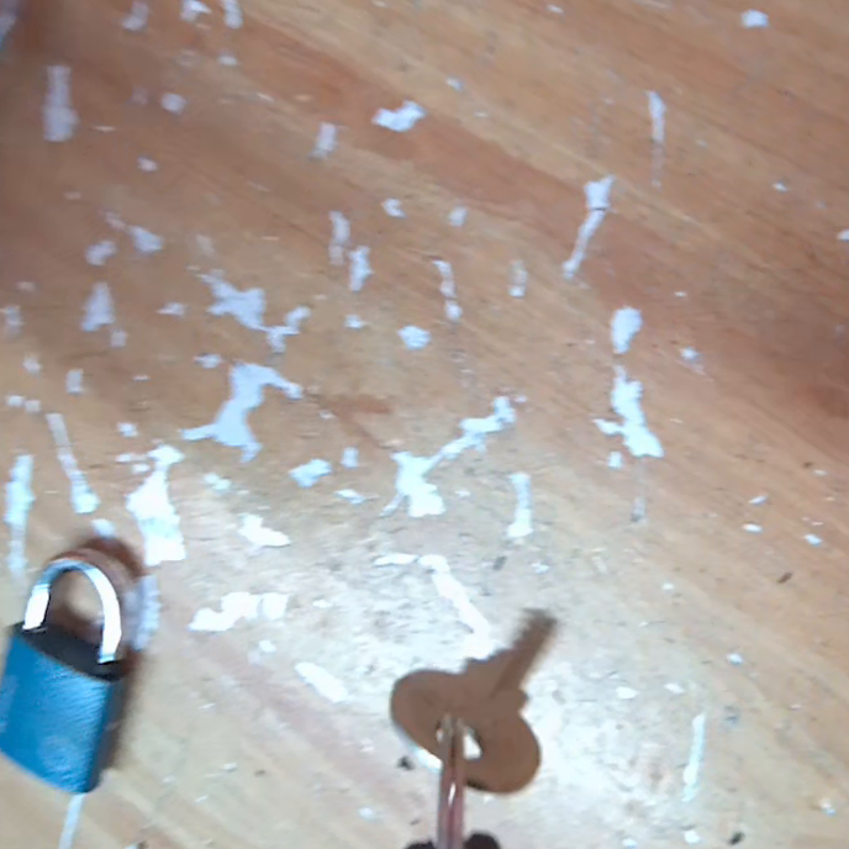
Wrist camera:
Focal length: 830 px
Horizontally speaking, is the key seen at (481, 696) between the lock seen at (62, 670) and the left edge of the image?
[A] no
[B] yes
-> A
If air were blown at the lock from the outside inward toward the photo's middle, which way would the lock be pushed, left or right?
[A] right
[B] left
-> A
